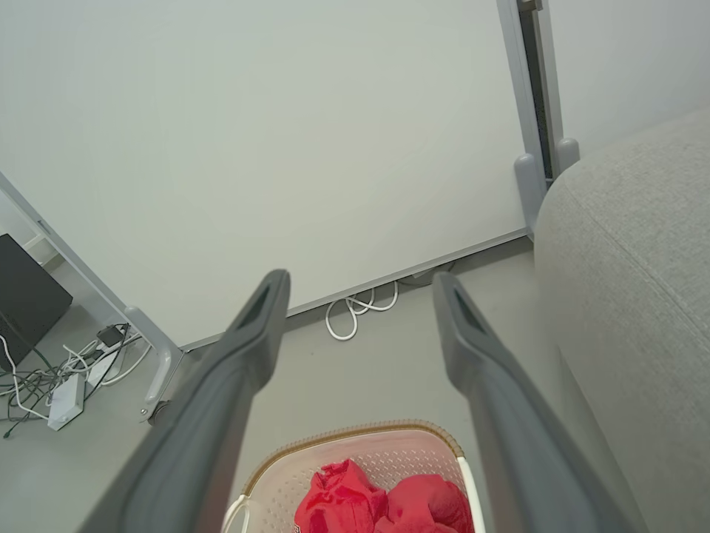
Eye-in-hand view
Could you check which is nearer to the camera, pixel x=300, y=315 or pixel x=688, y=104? pixel x=688, y=104
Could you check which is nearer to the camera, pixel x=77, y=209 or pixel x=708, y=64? pixel x=708, y=64
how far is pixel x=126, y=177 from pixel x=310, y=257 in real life about 395 millimetres
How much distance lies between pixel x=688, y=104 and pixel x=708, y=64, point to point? about 68 millimetres
